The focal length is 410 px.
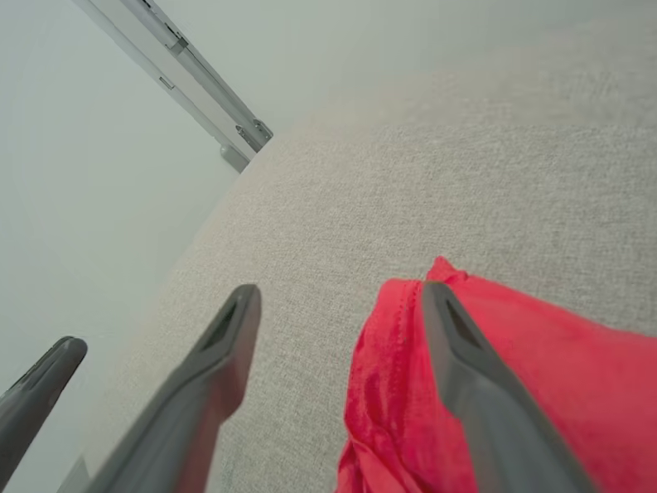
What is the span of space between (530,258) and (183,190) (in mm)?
1013

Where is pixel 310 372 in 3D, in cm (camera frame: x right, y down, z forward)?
(-1.1, 7.5, 24.1)

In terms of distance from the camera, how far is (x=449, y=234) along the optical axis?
0.24m

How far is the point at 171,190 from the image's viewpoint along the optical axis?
3.472 feet

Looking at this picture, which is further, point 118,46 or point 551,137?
point 118,46

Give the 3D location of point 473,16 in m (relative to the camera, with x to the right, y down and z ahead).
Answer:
(0.223, -0.355, 0.636)

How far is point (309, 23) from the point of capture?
80.3 cm

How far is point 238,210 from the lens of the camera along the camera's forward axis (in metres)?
0.47

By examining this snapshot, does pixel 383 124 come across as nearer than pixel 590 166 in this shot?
No

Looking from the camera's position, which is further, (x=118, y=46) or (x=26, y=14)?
(x=118, y=46)

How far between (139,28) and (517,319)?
106.8 centimetres

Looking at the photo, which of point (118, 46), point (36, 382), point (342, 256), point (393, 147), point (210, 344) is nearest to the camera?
point (210, 344)

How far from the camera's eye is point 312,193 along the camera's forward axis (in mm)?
369

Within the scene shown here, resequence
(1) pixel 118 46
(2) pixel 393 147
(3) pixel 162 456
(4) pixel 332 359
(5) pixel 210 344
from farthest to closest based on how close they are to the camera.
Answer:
(1) pixel 118 46 > (2) pixel 393 147 > (4) pixel 332 359 > (5) pixel 210 344 > (3) pixel 162 456

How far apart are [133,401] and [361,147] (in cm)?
30.4

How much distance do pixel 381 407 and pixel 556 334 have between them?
66mm

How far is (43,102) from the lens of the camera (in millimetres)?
857

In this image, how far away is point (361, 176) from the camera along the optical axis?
1.099 ft

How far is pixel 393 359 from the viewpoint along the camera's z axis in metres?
0.15

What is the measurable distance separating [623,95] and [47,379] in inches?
12.93

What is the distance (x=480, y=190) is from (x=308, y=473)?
0.605 feet

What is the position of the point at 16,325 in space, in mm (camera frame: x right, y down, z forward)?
(-672, 169, 847)

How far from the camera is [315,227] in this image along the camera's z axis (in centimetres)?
33.1
